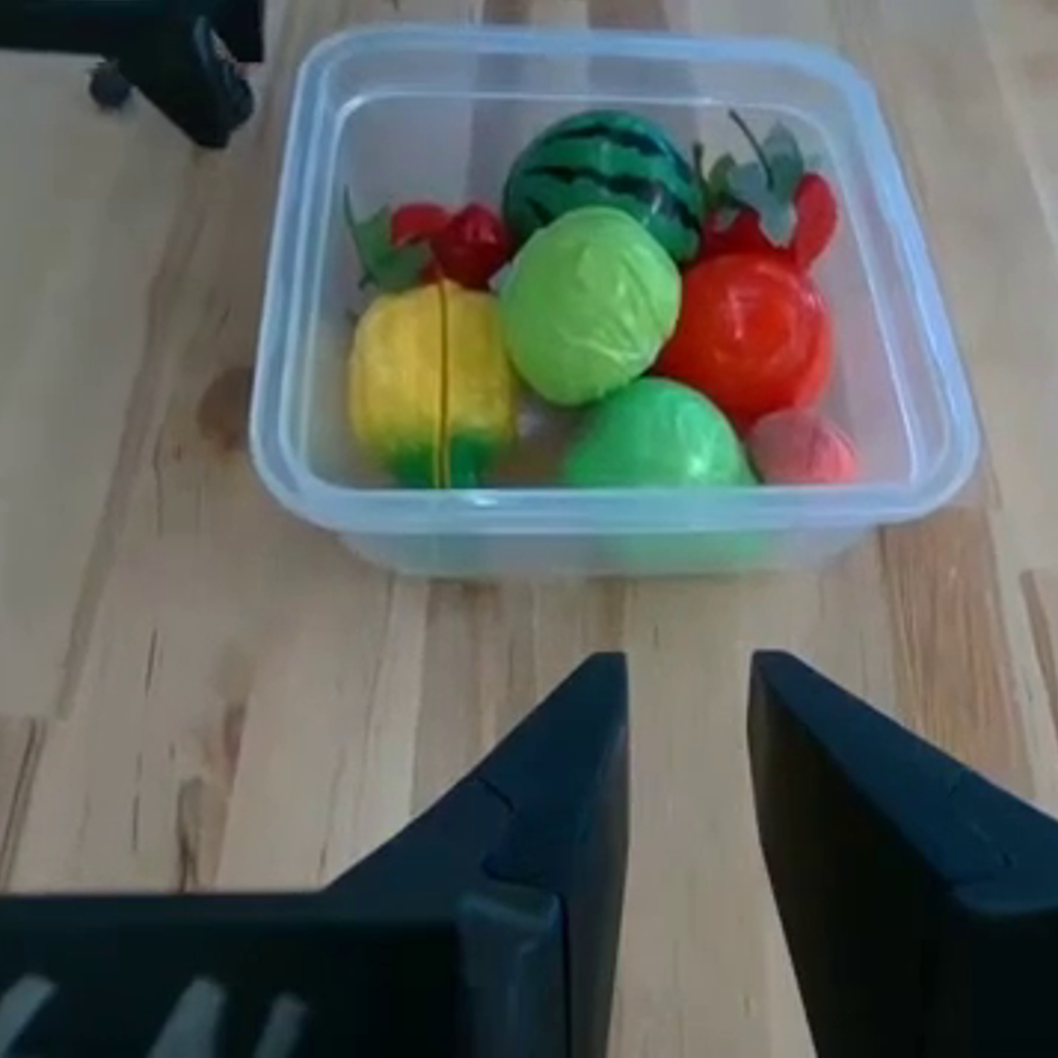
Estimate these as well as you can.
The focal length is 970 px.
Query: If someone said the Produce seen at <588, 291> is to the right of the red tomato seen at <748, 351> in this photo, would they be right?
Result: no
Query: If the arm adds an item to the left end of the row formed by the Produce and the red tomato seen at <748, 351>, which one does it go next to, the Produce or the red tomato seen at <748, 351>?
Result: the Produce
